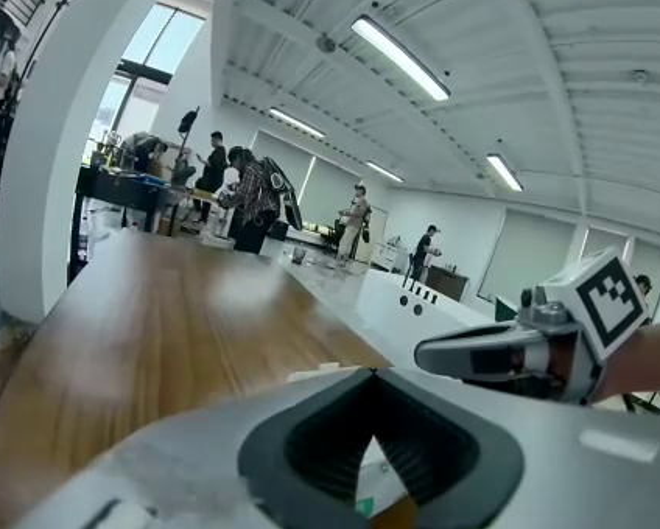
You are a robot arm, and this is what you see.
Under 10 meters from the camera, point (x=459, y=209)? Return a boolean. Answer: true
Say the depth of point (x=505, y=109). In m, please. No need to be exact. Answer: 1.9
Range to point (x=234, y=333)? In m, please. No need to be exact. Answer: 0.4
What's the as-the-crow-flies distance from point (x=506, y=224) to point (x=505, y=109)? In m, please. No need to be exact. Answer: 2.6
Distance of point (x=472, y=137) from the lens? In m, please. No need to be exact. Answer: 2.7
